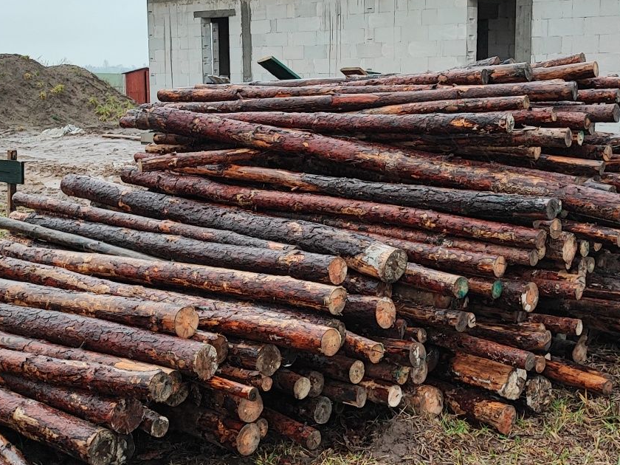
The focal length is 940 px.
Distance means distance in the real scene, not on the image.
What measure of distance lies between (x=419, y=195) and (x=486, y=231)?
0.63 m

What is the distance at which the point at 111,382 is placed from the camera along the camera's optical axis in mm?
4715

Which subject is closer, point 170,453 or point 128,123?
point 170,453

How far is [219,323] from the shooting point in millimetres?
5218

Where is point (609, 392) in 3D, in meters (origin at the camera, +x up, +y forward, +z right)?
(-1.06, 6.28, 1.99)

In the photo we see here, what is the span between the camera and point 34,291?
5865 millimetres

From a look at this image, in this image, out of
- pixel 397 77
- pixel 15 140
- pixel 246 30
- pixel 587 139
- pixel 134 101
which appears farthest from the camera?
pixel 134 101

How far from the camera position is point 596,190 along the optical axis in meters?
6.25

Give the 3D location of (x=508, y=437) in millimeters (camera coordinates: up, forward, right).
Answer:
(-1237, 5728, 1198)

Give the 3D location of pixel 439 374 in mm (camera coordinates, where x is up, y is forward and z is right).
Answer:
(-929, 6194, 848)

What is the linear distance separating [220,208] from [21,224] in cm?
166

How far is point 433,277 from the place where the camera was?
18.8 ft

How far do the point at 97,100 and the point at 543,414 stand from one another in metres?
29.6

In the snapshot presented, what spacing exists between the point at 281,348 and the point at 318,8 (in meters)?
14.5

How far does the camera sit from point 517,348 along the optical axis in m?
6.01

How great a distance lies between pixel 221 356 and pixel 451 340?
1725 millimetres

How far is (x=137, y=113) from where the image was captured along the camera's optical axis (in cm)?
820

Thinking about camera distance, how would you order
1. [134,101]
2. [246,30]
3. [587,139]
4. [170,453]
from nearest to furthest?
[170,453] → [587,139] → [246,30] → [134,101]

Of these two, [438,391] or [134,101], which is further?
[134,101]

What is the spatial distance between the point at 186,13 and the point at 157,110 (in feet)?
46.3

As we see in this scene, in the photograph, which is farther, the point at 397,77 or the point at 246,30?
the point at 246,30

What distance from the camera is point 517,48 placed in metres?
16.1

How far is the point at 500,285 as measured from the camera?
5.94m
